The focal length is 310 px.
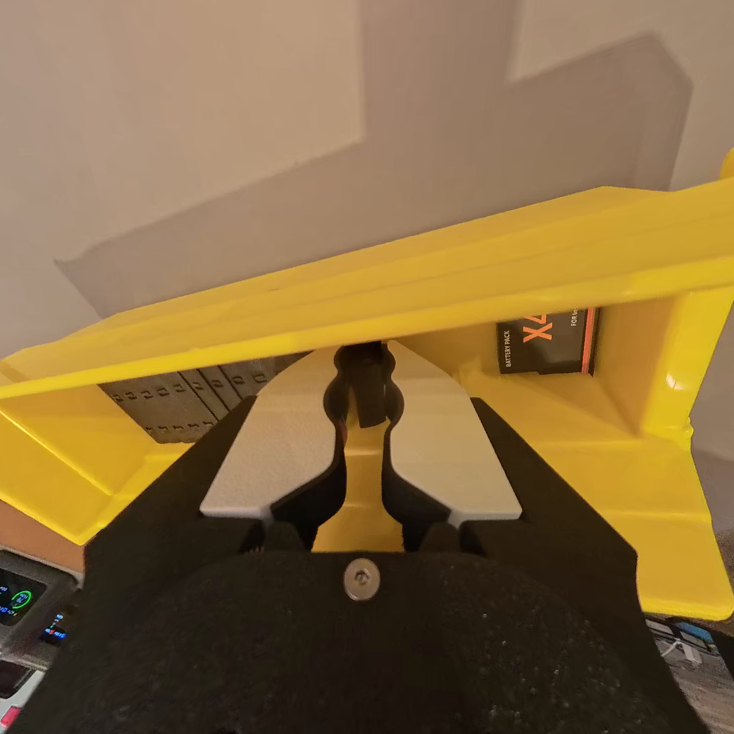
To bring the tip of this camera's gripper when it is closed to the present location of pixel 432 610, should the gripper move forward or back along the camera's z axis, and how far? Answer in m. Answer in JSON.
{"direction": "back", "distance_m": 0.098}

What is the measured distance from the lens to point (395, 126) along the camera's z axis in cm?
11.5

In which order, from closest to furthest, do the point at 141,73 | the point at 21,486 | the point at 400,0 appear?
1. the point at 400,0
2. the point at 141,73
3. the point at 21,486

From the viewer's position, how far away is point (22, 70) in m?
0.128

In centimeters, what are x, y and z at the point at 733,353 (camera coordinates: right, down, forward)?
(16.6, -0.6, 14.0)

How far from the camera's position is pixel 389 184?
127 mm

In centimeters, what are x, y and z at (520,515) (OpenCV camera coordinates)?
(3.1, 3.0, 6.3)

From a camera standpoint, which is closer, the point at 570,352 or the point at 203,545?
the point at 203,545

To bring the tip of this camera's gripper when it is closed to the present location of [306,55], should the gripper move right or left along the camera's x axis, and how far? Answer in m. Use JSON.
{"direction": "left", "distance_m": 0.020}

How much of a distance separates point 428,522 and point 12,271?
0.291 meters

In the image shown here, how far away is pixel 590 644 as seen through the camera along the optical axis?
4.3 centimetres

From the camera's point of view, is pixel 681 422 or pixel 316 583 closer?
pixel 316 583

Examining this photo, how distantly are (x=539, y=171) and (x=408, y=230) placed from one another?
0.172ft

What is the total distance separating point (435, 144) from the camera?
0.381ft

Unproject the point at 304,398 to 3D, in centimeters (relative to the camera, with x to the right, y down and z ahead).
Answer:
(-1.9, 0.9, 9.3)

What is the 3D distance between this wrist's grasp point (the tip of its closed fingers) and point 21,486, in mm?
183

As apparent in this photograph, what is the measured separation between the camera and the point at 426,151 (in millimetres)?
118

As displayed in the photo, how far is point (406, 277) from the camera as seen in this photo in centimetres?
7.0

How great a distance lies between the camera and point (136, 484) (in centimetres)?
19.1

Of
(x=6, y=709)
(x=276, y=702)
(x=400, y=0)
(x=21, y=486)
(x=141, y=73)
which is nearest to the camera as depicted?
(x=276, y=702)

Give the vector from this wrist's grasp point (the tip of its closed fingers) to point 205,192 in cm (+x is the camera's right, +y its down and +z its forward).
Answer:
(-7.4, -7.2, 0.0)

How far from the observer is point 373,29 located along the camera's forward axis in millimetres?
101

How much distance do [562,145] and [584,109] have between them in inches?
0.40

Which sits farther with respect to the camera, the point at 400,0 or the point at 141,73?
the point at 141,73

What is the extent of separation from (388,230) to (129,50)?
118 millimetres

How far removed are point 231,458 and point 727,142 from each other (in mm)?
179

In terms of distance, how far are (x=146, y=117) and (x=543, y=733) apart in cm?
20.9
